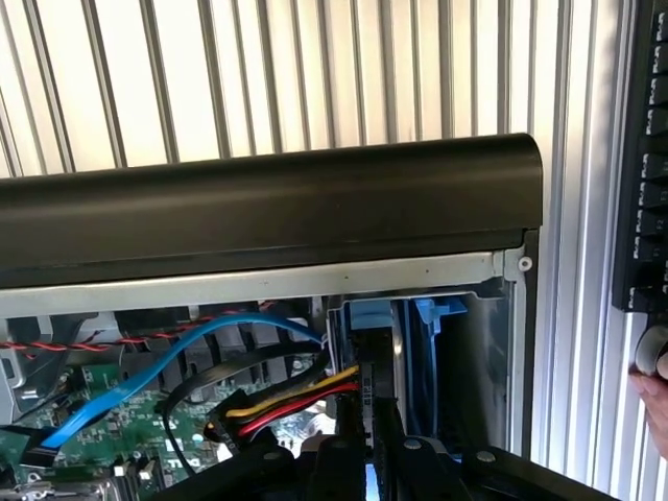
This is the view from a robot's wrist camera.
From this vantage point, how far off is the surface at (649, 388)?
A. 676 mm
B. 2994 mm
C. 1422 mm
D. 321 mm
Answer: D
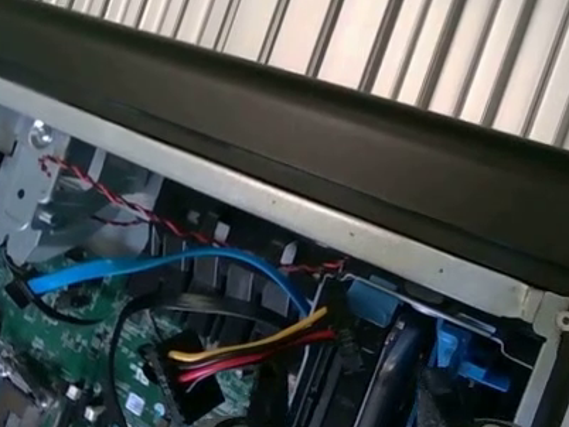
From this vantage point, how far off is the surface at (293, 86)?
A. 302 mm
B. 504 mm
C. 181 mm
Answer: C
